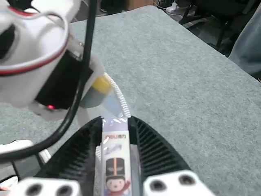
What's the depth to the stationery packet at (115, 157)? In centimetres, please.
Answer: 11
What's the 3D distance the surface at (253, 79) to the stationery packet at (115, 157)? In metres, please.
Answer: 0.49
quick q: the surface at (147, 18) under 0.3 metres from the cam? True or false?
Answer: False.
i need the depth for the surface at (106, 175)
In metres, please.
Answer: 0.11
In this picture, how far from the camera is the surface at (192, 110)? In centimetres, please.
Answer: 40
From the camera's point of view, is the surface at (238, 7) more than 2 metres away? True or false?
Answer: False.
